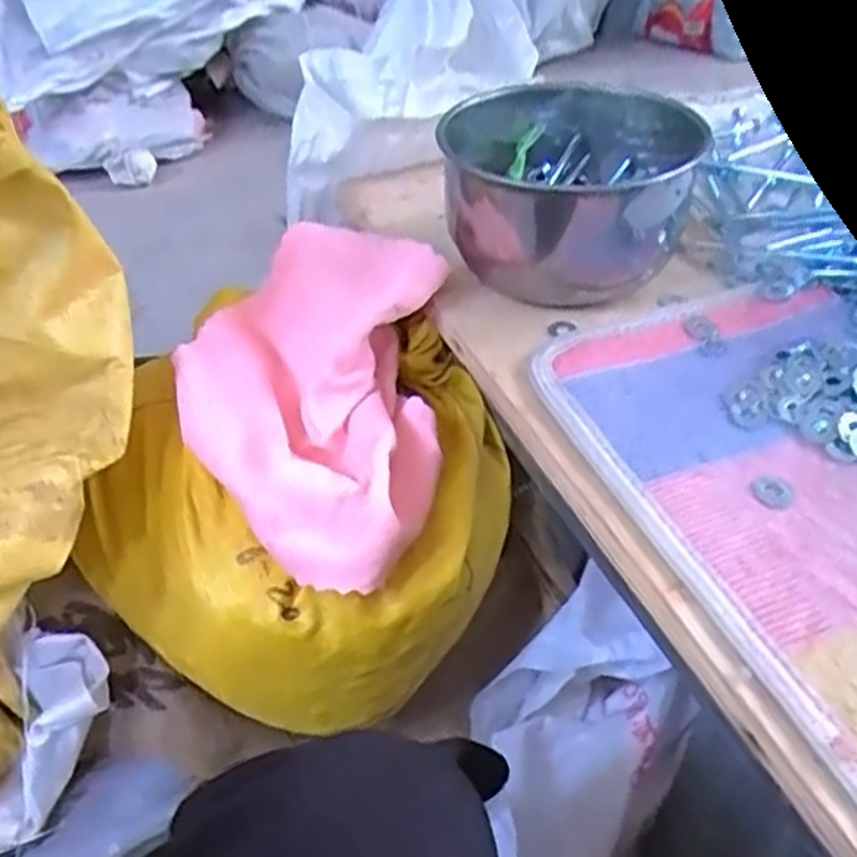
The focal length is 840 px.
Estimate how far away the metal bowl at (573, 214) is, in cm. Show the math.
Endpoints: (437, 143), (712, 143)
Physical span: about 19.4 cm
Span in pixels = 712 - 437 = 275 px
Depth = focal length * physical span / span in pixels = 840 * 19.4 / 275 = 59.3 cm
